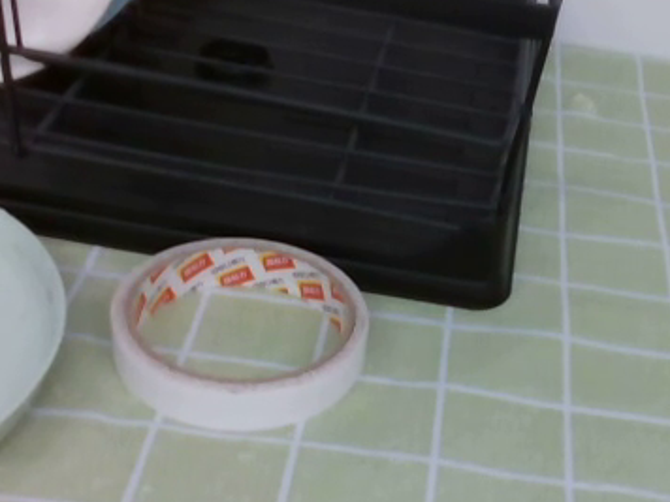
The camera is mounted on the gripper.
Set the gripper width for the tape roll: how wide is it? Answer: approximately 8.4 cm
